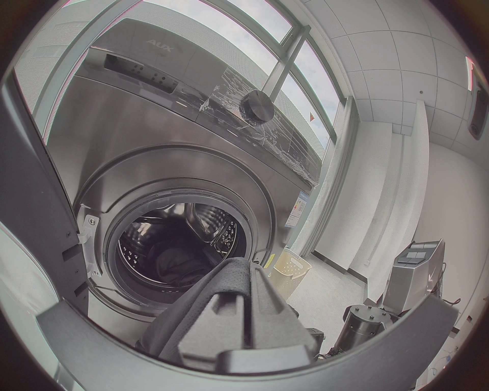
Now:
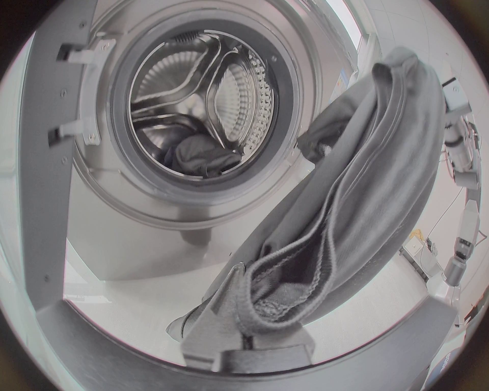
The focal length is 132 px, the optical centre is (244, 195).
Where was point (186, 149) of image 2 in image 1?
[165, 260]
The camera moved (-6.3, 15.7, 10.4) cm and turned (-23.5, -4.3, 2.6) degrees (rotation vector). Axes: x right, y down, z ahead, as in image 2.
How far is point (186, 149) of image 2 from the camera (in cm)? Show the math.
Match in image 1: (165, 260)
Lens distortion: too large to triangulate
Depth by eye ≈ 27.9 cm
